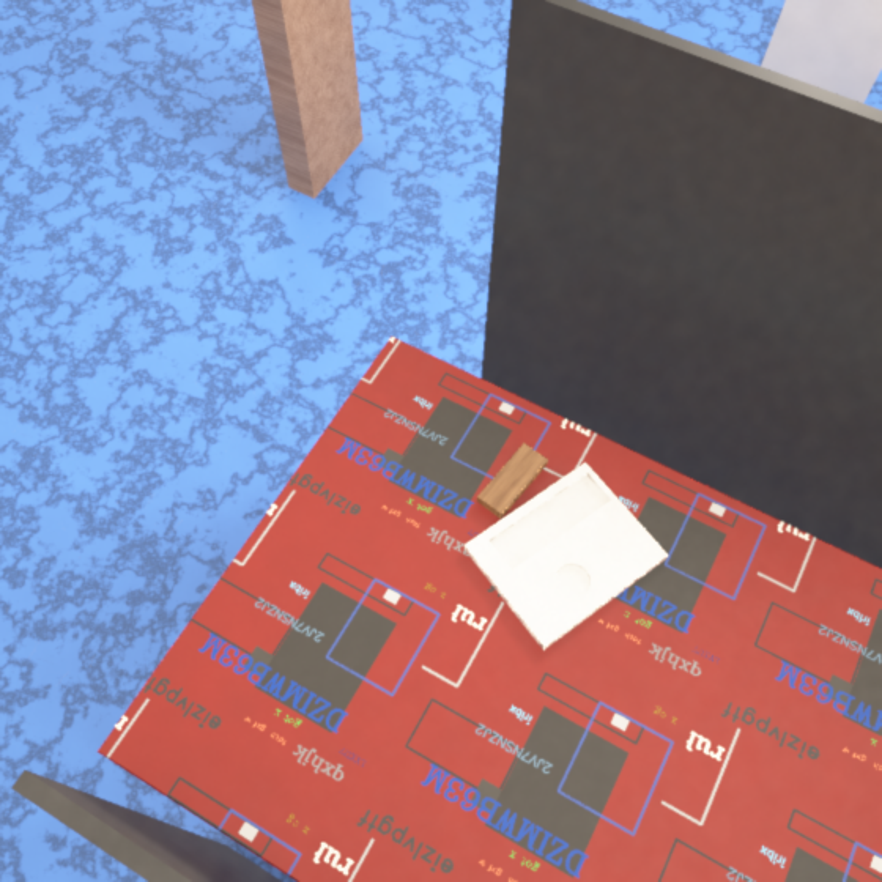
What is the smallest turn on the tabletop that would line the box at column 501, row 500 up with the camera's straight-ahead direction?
Approx. 39°.

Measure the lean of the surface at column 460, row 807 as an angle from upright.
Approx. 90°.

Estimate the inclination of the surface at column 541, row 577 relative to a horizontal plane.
Approx. 0°.

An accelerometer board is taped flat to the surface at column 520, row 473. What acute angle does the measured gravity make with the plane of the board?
Approx. 89°.

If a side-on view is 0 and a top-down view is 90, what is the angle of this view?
Approx. 62°.

